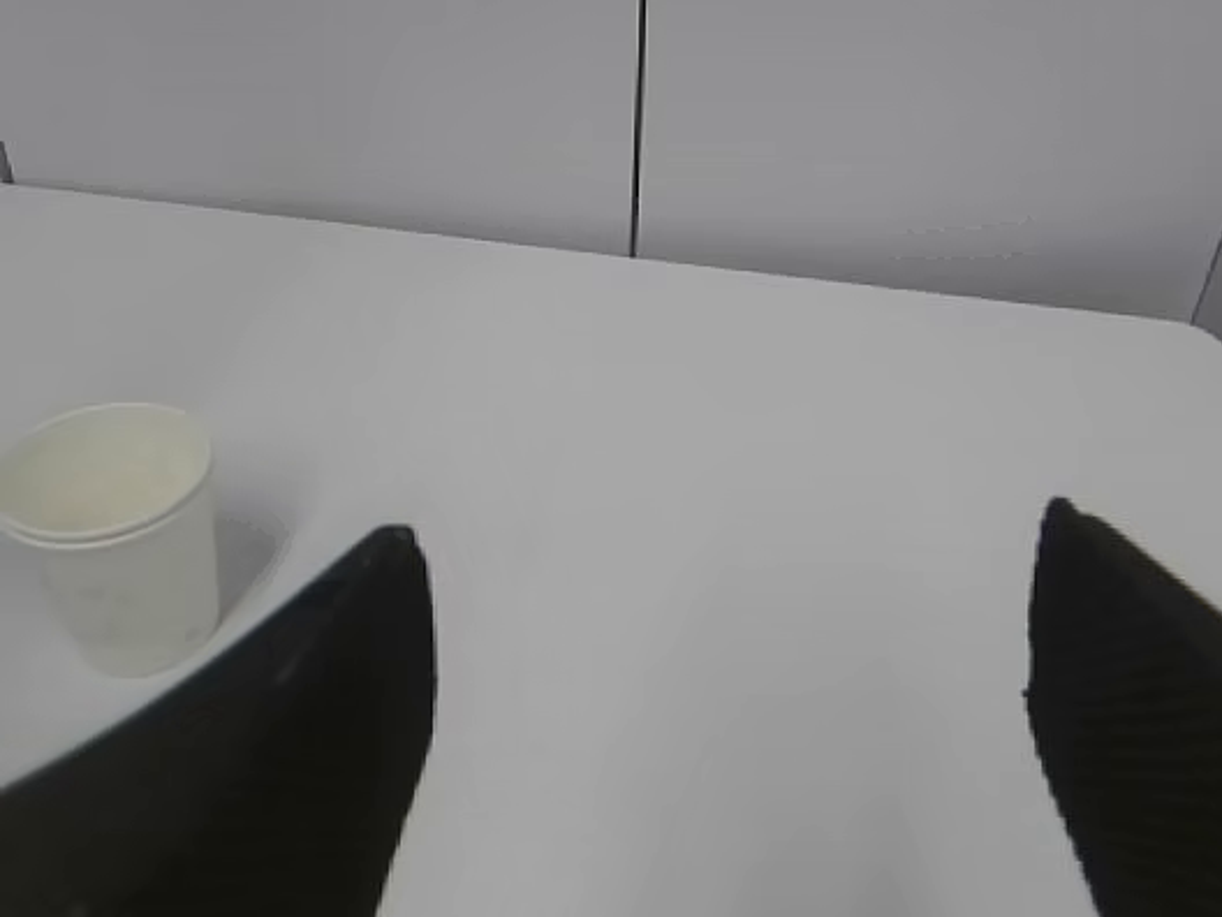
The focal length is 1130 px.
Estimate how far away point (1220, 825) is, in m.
0.081
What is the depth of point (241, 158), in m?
0.730
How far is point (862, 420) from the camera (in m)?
0.610
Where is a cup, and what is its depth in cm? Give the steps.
Position in the image: (123, 536)
Opposite edges: (94, 406), (134, 676)
Size in pixels = √((134 - 94)² + (676 - 406)²) = 273 px
Real size ≈ 10.6 cm
Depth = focal length · real size / size in pixels = 1130 · 10.6 / 273 = 43.9 cm
